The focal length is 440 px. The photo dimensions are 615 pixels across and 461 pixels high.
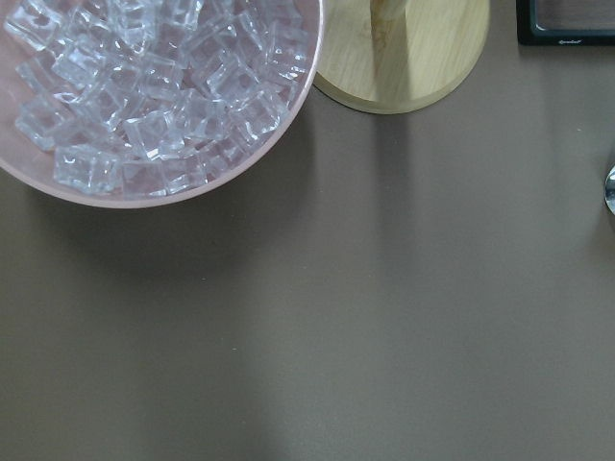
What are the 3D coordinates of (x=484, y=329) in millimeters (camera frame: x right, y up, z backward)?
(129, -74, -325)

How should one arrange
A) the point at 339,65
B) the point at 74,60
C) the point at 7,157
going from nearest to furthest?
the point at 7,157, the point at 74,60, the point at 339,65

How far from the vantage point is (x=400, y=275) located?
32.4cm

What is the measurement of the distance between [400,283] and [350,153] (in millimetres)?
102

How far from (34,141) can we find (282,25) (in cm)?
15.5

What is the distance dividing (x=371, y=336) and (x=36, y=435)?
0.246 meters

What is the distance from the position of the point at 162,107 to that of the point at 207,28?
55 mm

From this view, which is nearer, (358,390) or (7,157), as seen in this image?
(7,157)

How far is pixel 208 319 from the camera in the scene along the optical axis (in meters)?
0.317

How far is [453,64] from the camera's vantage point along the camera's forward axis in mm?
319

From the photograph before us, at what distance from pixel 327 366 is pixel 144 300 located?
13.9cm

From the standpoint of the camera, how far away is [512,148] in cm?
32.9

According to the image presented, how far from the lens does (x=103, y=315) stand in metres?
0.314

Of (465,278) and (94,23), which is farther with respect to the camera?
(465,278)

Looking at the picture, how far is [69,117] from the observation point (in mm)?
261

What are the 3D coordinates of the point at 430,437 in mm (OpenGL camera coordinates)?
(88, -151, -322)

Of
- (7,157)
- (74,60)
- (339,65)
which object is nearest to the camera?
(7,157)

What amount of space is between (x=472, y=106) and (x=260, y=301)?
0.211 m

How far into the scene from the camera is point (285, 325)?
319 millimetres

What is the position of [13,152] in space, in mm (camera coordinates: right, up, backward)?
(-155, 41, -233)

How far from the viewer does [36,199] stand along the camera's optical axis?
313 millimetres

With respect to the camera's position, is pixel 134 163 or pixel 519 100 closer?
pixel 134 163

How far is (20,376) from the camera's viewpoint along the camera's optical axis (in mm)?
310
